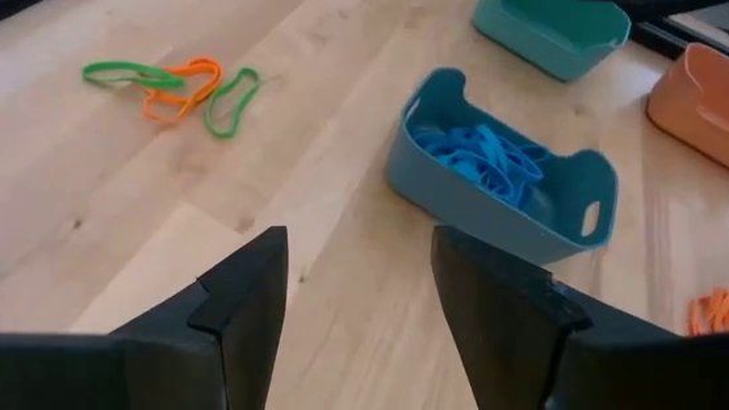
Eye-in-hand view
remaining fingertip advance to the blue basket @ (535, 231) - 14cm
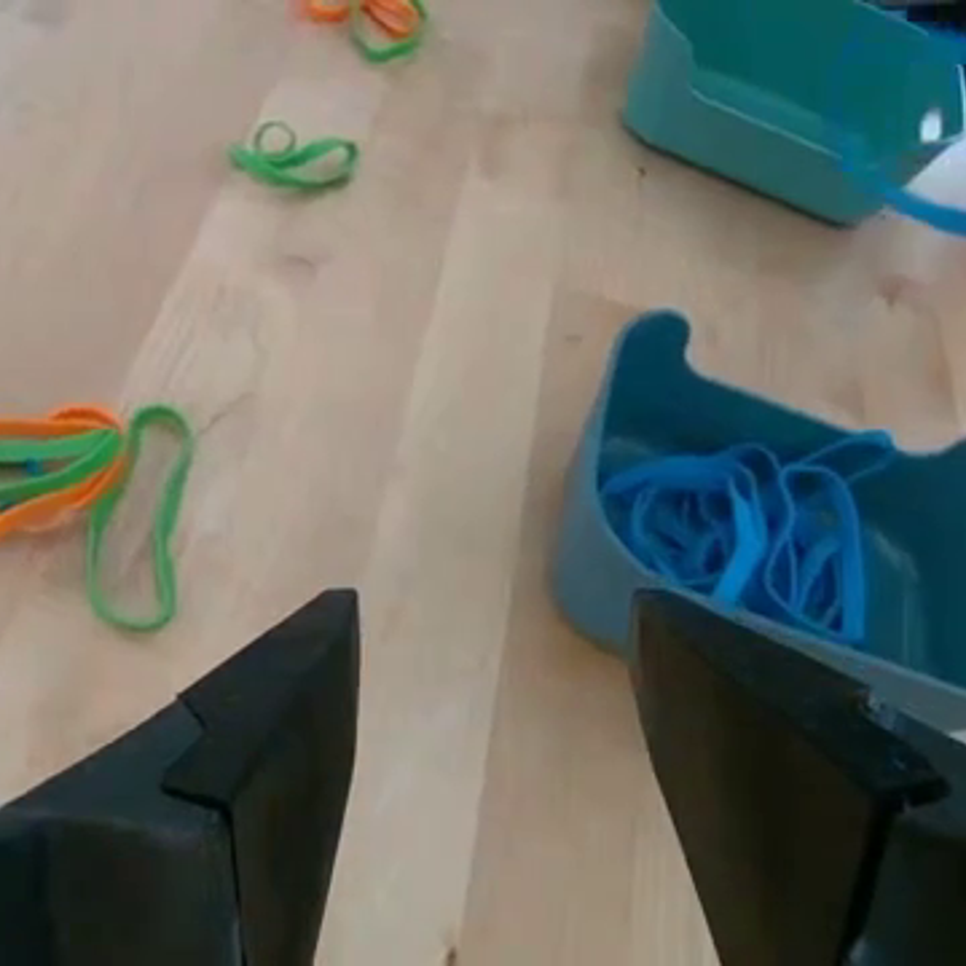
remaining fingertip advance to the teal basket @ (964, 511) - 18cm
